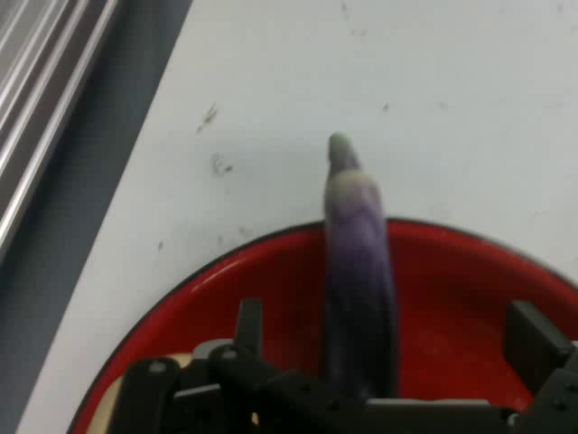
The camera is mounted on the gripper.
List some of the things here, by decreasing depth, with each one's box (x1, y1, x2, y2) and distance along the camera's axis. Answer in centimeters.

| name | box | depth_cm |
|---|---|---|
| red bowl | [71, 221, 578, 433] | 23.7 |
| purple eggplant | [321, 134, 399, 401] | 19.9 |

